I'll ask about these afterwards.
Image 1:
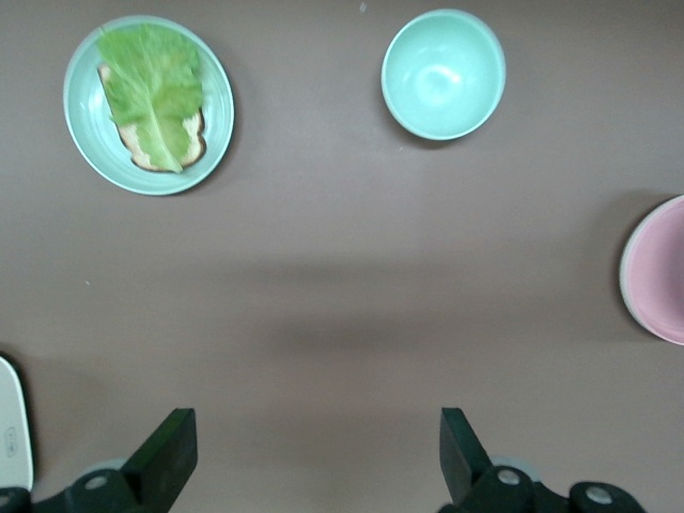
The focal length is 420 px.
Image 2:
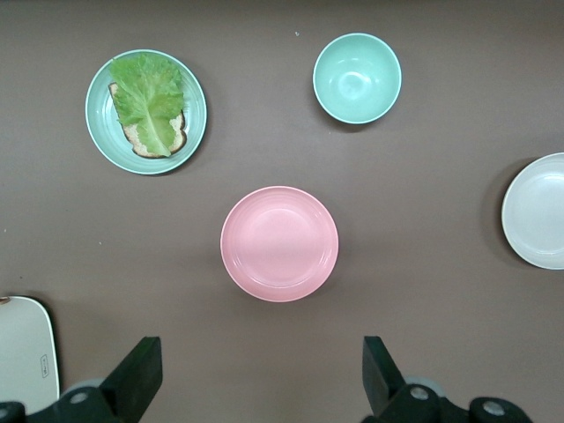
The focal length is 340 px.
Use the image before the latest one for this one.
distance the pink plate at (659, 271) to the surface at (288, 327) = 49.3 centimetres
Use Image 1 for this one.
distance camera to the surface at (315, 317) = 55.3 centimetres
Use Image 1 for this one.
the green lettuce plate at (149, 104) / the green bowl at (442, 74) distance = 34.7 centimetres
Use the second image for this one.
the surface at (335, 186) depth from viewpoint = 58.9 centimetres
